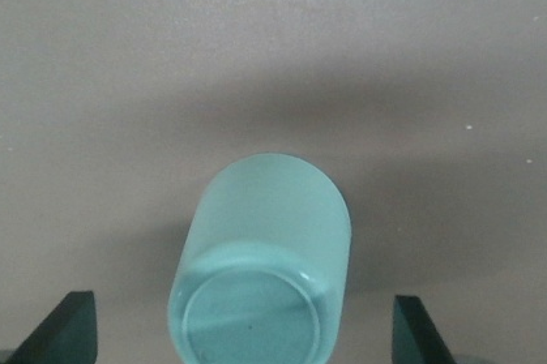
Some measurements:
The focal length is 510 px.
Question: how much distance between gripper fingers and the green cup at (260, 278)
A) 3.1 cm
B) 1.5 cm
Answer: B

